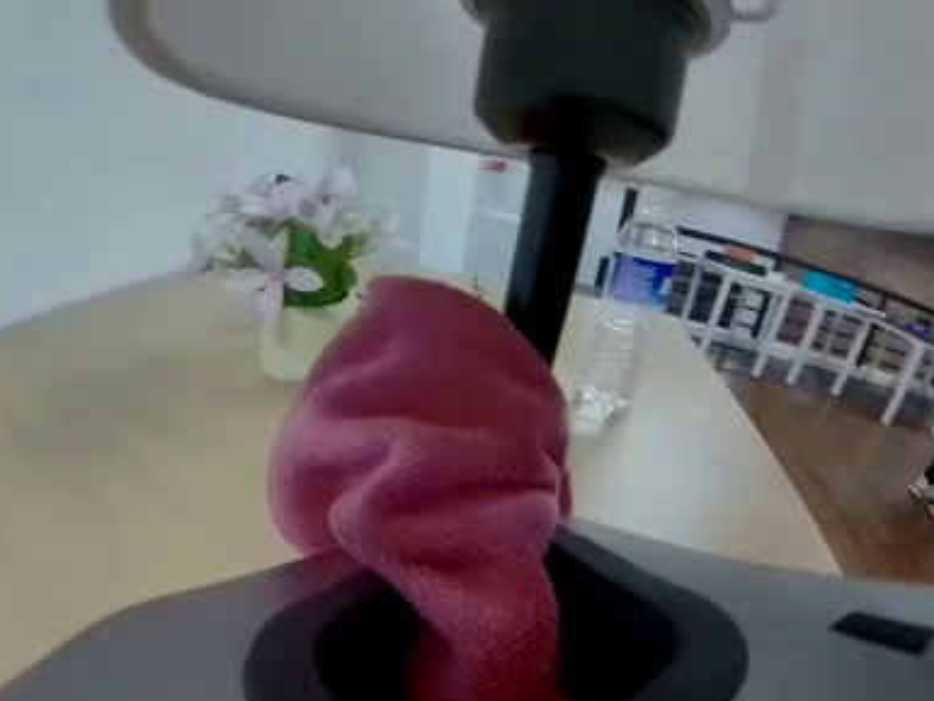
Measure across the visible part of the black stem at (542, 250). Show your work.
True size ~ 1.5 cm
Endpoints: (517, 244), (579, 259)
Size in pixels = sqrt((579 - 517)**2 + (259 - 244)**2) = 64 px
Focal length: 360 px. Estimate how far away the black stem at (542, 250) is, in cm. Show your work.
Distance from the camera = focal length * true size / size in pixels = 360 * 1.5 / 64 = 8.4 cm
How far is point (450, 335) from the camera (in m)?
0.082
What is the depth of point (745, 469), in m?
0.291
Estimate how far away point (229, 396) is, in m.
0.290
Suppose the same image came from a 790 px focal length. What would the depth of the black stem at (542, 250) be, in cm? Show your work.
Distance from the camera = focal length * true size / size in pixels = 790 * 1.5 / 64 = 18.5 cm
